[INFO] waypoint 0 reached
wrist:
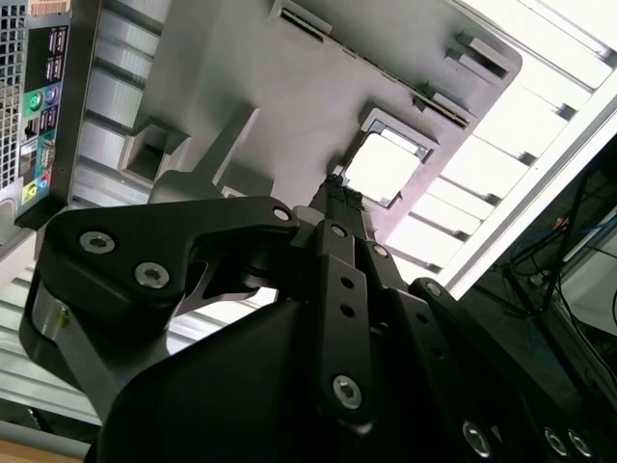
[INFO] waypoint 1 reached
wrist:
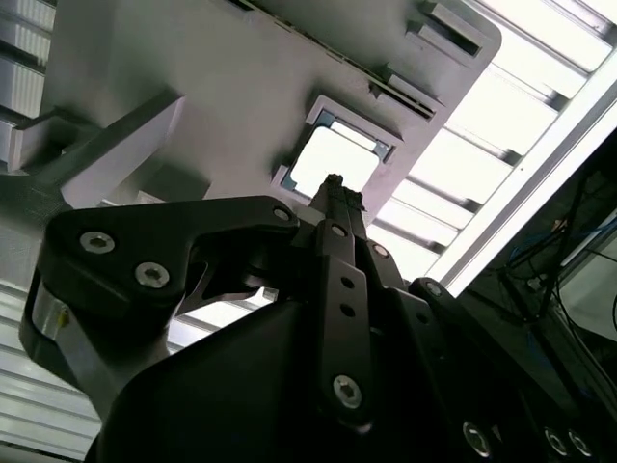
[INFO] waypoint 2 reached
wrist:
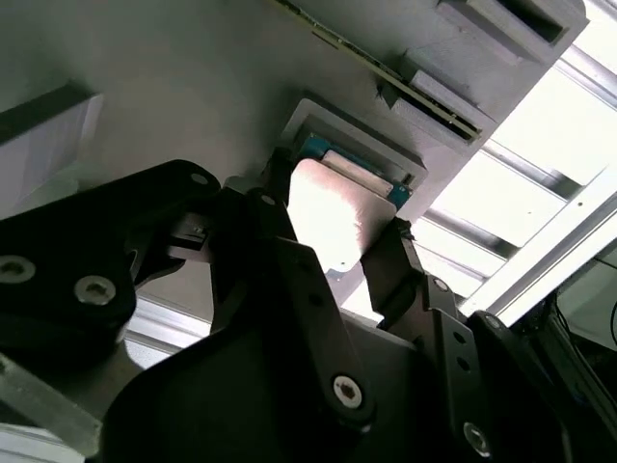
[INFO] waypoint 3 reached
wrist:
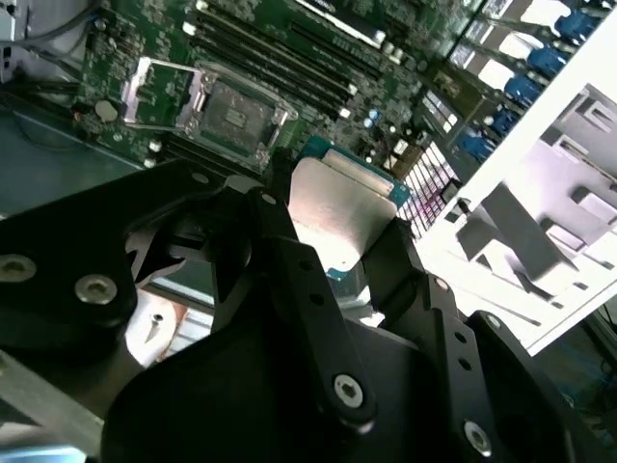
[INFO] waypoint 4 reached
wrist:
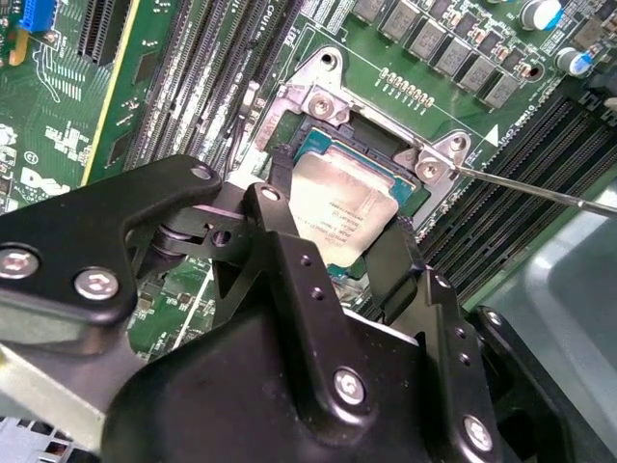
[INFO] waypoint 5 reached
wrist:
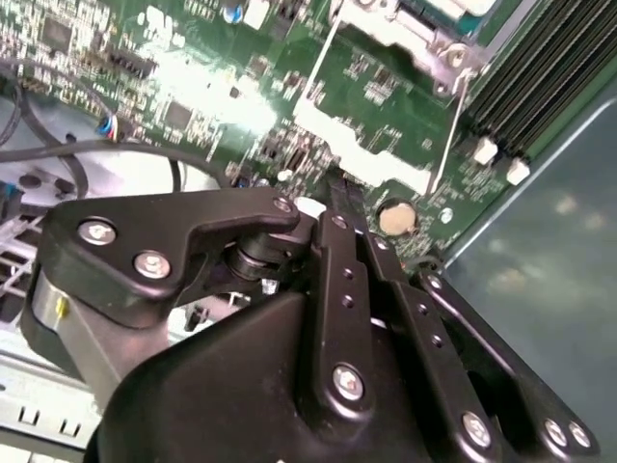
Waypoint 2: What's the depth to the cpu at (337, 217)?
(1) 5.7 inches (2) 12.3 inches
(1)

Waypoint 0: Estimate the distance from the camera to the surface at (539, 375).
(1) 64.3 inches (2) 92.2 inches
(1)

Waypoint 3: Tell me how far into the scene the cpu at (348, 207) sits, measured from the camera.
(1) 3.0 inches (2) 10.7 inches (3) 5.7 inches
(3)

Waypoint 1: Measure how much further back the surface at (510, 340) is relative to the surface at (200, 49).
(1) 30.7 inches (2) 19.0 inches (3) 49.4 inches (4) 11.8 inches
(3)

